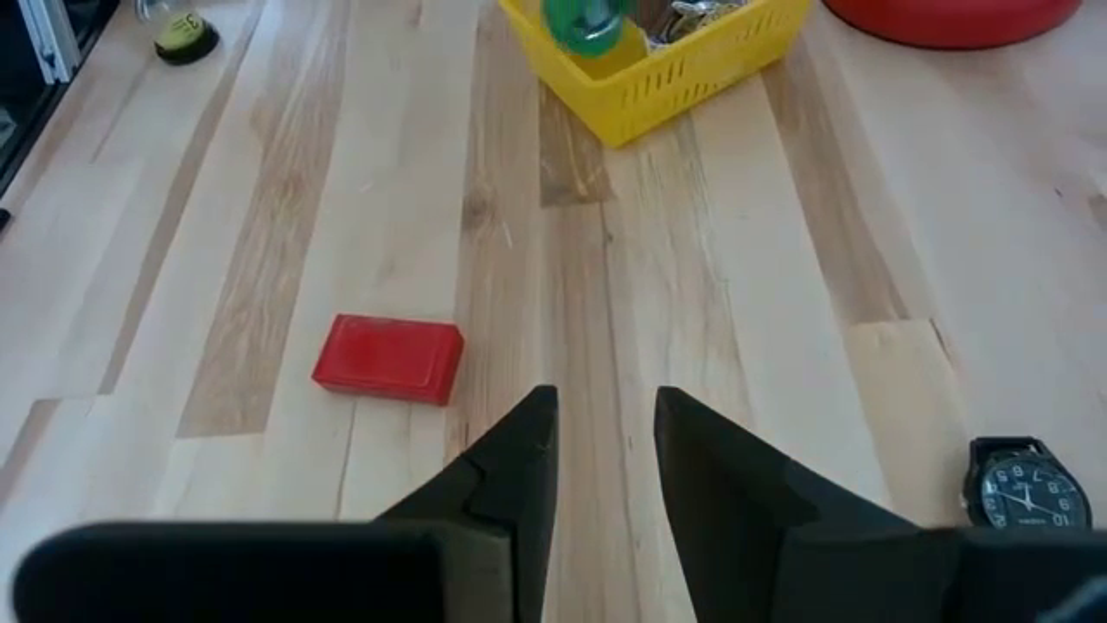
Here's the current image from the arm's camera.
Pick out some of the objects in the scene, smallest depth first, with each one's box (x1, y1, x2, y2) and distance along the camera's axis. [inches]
- black wristwatch: [963, 438, 1091, 528]; 7.5 in
- red box: [311, 315, 464, 405]; 9.9 in
- yellow plastic basket: [498, 0, 809, 147]; 10.9 in

